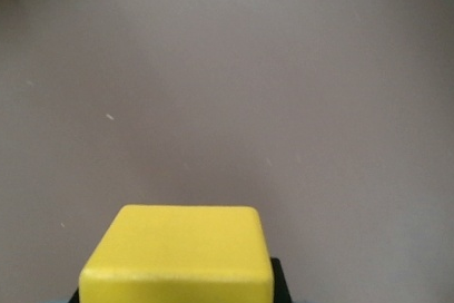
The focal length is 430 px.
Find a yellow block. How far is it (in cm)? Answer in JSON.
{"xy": [176, 283], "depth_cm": 11.6}
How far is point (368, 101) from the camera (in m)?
0.485
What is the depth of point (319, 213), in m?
0.504
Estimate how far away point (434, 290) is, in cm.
50.8
